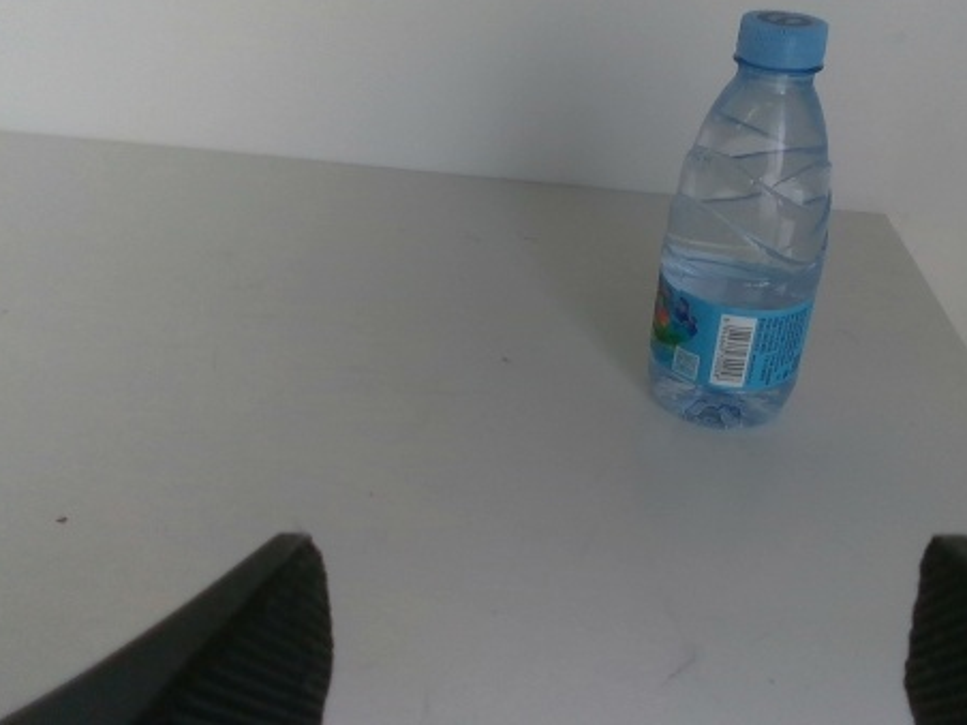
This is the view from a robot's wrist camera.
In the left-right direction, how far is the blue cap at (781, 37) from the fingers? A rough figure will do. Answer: 7 centimeters right
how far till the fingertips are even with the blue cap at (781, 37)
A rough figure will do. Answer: 26 centimeters
